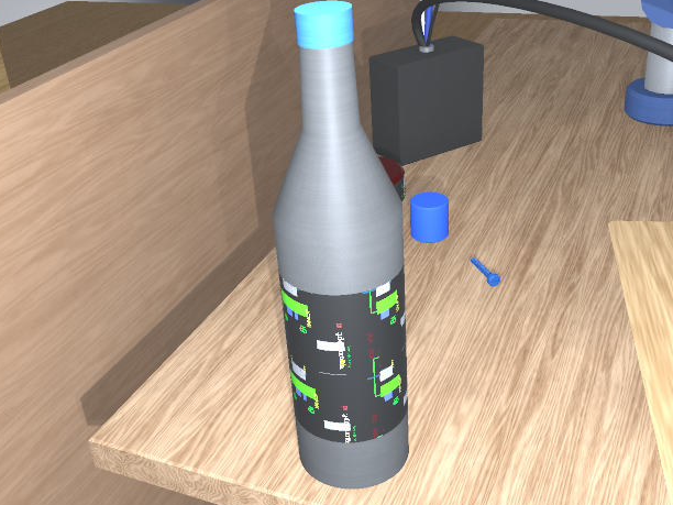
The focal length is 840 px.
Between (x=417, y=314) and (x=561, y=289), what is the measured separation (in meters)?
0.130

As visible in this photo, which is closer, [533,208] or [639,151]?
[533,208]

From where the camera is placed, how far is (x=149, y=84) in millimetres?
817

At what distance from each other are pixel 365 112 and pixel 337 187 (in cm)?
92.6

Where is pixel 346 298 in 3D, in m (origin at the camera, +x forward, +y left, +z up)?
(0.476, -0.006, -0.026)

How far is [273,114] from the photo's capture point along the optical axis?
1.066 meters

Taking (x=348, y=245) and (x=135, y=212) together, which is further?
(x=135, y=212)

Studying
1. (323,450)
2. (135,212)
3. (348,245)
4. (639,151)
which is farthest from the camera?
(639,151)

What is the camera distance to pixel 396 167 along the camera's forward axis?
0.905 m

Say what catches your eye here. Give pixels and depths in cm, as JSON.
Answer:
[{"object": "cylinder", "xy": [429, 217], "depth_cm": 81.3}, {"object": "bottle", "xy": [341, 272], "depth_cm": 46.7}]

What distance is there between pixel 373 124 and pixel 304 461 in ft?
1.774

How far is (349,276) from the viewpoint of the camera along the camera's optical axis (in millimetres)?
469

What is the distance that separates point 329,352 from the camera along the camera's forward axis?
49.6cm

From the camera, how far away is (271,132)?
1.068 m

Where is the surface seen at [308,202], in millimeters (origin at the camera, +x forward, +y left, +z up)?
(458, 15, 27)

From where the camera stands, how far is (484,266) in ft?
2.516

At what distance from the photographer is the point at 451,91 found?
0.985 meters
